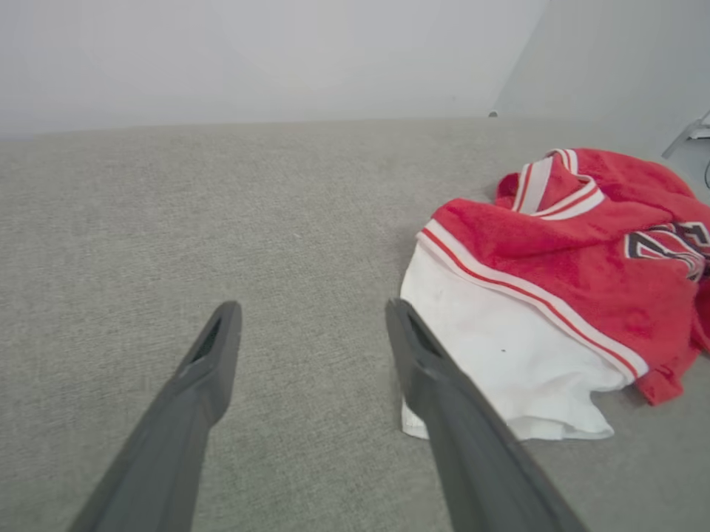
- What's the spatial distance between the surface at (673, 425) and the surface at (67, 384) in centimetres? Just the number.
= 33.9
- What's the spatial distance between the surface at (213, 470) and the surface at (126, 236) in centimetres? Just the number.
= 15.0
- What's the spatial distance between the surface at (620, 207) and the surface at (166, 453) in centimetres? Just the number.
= 30.6
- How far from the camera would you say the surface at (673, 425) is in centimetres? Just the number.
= 23.7
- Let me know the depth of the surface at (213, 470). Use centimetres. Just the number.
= 15.2
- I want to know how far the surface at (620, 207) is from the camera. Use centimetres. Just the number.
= 26.6
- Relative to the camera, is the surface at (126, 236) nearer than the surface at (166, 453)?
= No.
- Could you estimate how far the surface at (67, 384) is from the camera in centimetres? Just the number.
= 15.5
